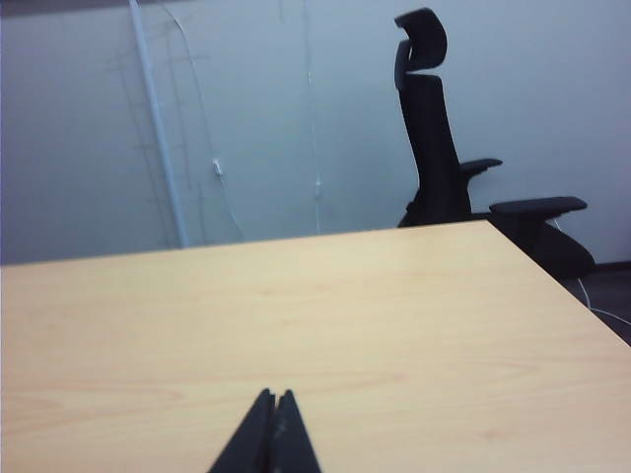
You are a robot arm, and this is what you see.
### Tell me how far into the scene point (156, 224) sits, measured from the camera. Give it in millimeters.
That's 2214 mm.

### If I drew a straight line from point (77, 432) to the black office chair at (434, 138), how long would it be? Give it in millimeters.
They're about 1210 mm apart.

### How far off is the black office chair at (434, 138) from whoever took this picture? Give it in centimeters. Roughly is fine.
Depth: 135 cm.

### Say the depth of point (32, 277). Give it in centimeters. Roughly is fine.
Somewhere near 73 cm.

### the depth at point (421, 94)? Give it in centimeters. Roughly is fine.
About 132 cm.

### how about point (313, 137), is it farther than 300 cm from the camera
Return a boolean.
False

